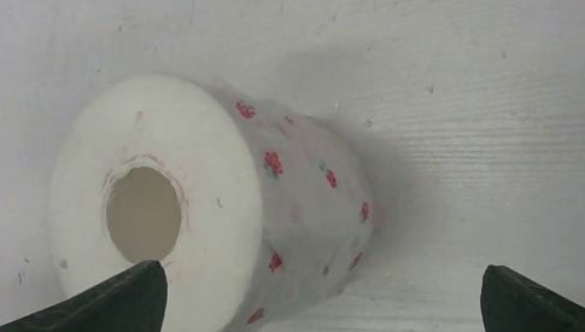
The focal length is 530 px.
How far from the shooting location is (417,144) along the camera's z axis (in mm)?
271

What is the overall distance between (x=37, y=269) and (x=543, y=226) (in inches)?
14.35

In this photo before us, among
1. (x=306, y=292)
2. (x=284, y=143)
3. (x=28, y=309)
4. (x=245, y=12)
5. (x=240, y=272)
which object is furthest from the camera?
(x=28, y=309)

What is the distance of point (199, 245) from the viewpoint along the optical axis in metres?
0.192

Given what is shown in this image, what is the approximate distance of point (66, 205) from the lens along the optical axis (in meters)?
0.227

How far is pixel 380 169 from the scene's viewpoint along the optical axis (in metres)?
0.280

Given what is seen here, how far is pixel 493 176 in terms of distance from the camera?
25.0 cm

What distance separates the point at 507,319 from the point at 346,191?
0.423 feet

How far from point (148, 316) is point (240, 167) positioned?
66 millimetres

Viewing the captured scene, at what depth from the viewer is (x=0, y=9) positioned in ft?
1.489

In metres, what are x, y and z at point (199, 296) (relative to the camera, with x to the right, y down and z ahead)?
(-0.033, 0.047, 0.190)

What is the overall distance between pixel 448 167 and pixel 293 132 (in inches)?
3.42

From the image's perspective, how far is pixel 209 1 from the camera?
0.346 meters

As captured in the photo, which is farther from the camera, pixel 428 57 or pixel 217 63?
pixel 217 63

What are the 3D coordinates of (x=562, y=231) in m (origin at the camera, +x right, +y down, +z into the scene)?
(0.126, 0.030, 0.232)

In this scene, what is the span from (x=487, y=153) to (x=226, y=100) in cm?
13.4

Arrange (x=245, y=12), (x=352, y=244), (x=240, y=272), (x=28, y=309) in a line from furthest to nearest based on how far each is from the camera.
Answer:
(x=28, y=309) > (x=245, y=12) > (x=352, y=244) > (x=240, y=272)

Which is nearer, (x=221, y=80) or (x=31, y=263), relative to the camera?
(x=221, y=80)

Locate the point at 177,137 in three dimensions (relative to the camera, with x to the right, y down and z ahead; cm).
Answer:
(-4.2, -1.0, 20.0)

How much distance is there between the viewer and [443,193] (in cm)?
26.2

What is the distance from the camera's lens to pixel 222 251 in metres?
0.187

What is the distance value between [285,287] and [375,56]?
0.142 meters

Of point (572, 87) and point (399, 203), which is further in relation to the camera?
point (399, 203)
